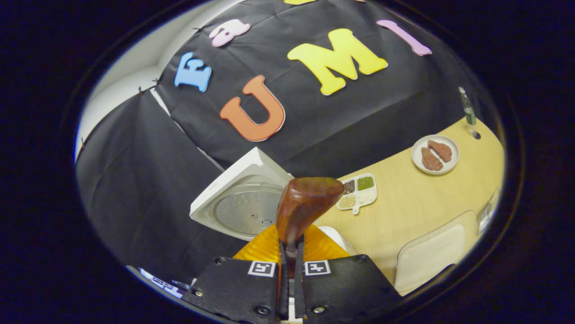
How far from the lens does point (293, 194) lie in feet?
0.25

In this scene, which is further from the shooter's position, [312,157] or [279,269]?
[312,157]

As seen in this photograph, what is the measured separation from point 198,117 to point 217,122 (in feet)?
0.40

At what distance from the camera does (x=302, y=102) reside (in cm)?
58.2

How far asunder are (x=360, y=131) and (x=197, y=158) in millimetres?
820

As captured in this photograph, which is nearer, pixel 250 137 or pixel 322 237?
pixel 322 237

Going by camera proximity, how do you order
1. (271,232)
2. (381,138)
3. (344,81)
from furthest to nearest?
(381,138) > (344,81) > (271,232)

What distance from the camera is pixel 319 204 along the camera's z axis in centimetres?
7.6

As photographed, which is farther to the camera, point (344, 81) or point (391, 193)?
point (344, 81)

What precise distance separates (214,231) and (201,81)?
39.90 inches

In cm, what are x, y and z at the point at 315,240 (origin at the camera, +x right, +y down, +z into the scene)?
(2.2, 7.0, 10.1)

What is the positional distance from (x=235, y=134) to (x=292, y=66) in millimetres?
459

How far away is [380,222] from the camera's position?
1.127 feet

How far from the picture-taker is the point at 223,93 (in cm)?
56.6

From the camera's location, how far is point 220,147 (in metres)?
0.69

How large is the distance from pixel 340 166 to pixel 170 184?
102.4cm

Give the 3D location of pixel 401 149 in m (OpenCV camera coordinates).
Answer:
(0.556, -0.084, 0.544)

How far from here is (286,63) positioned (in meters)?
0.50

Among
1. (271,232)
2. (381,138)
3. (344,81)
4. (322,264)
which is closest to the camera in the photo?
(322,264)

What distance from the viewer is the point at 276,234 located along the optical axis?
11.4cm

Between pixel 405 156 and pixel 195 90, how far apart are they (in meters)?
1.04

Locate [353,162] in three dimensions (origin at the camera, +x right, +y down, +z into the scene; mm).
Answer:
(318, -14, 660)

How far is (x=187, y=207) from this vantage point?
2.453ft
